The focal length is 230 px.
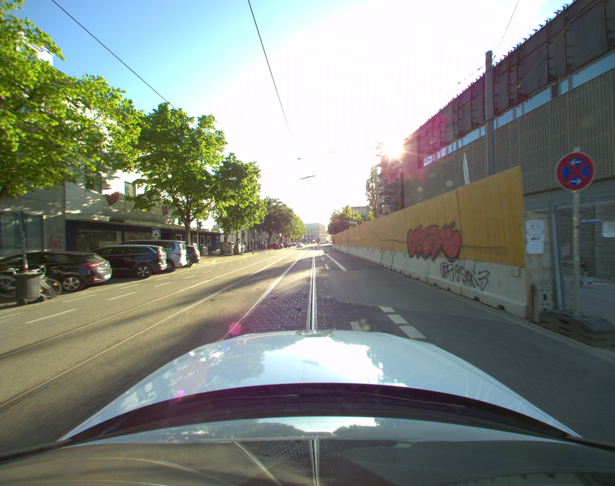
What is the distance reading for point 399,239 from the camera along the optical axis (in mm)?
11489

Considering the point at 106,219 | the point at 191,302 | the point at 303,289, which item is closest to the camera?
the point at 191,302

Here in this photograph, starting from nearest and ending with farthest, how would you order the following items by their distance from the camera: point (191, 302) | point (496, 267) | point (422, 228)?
point (496, 267)
point (191, 302)
point (422, 228)

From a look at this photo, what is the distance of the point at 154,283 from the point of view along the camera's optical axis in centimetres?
1047

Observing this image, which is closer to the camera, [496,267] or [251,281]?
[496,267]

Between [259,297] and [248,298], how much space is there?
0.33m

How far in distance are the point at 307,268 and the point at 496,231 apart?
9.34 metres

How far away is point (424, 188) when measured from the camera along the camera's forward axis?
3608 centimetres

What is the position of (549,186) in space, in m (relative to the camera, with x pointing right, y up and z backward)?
(20.56, 4.69, -19.31)

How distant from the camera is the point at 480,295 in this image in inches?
226

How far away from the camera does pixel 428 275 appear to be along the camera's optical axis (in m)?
8.47

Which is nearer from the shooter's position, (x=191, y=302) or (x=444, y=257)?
(x=191, y=302)

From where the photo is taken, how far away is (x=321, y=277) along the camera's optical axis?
32.7 feet

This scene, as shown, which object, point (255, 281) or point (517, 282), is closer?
point (517, 282)

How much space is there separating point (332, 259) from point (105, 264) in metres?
14.6

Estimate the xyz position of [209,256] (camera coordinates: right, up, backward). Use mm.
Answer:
(-12560, -1644, -30081)

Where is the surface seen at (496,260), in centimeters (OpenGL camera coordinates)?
(440, -40, -533)

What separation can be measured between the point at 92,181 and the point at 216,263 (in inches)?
438

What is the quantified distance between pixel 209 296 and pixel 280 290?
2.08 meters

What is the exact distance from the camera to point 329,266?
14.0 m

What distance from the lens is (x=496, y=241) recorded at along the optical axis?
17.3 feet

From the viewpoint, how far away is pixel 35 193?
1107 centimetres

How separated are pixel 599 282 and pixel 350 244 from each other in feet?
69.5
